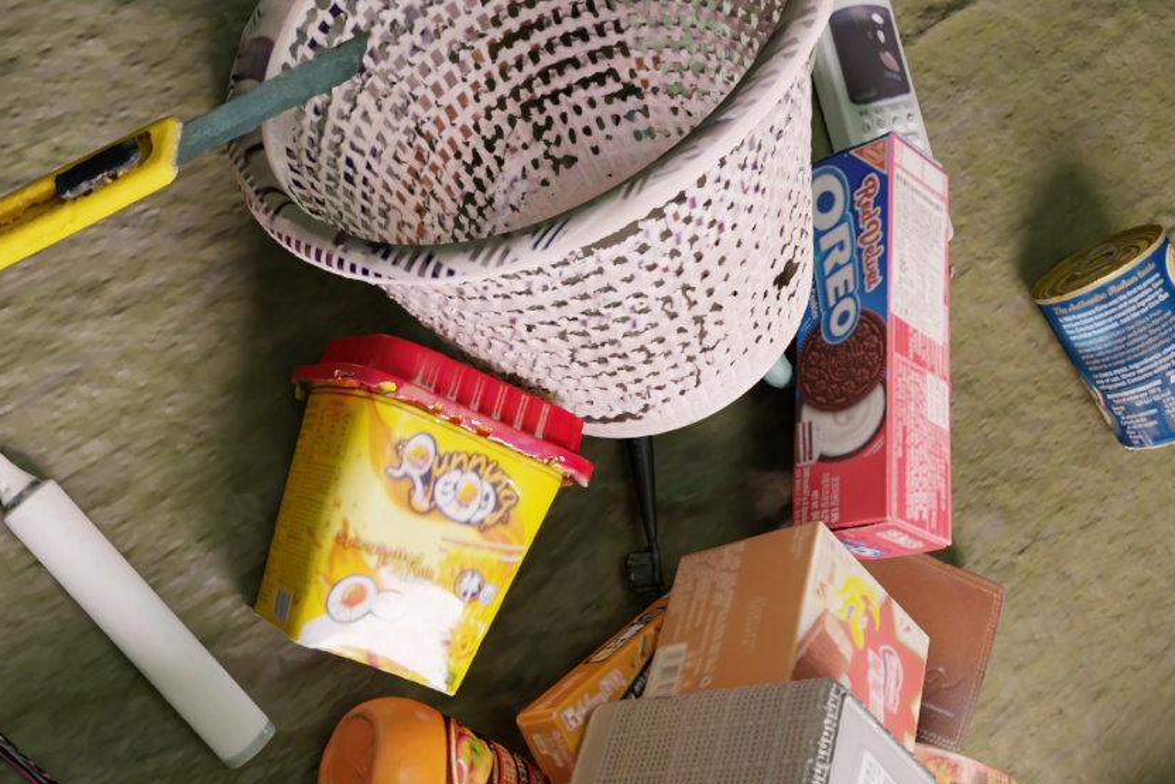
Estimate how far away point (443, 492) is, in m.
0.48
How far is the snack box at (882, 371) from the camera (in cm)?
65.2
